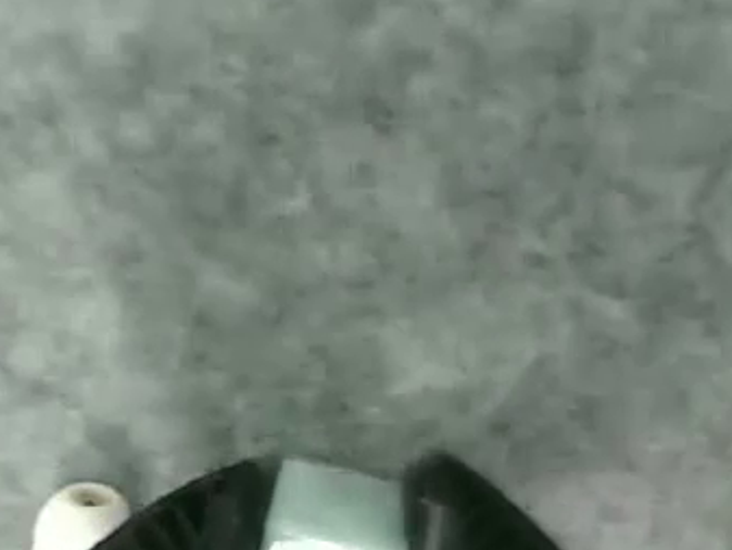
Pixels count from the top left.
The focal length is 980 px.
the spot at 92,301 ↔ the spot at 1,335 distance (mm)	14
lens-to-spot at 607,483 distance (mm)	136
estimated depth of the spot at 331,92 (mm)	120
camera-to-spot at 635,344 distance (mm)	129
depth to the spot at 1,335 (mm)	135
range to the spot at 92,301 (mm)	132
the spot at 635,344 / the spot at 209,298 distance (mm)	56
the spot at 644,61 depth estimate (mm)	117
